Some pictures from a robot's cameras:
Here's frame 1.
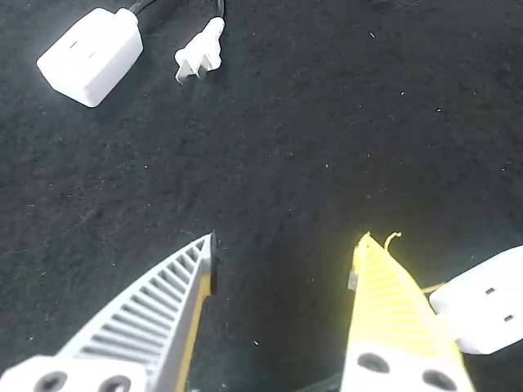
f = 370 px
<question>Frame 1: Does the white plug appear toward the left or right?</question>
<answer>left</answer>
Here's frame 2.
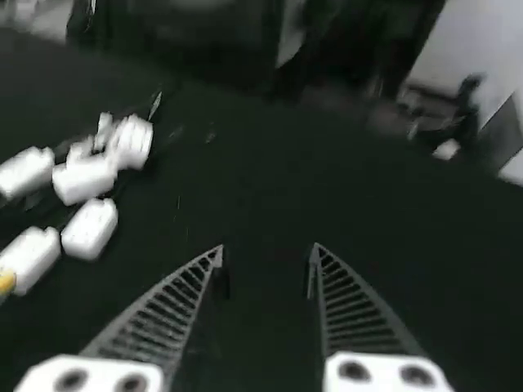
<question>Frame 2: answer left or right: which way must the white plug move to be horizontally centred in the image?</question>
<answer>right</answer>
